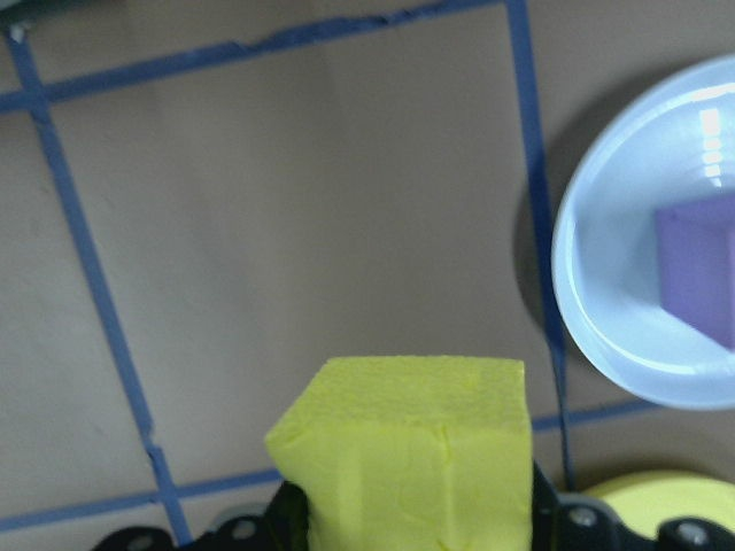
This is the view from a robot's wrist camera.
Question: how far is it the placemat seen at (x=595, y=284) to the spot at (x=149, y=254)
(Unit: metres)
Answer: This photo doesn't show any placemat.

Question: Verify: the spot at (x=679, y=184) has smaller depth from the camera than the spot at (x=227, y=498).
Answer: yes

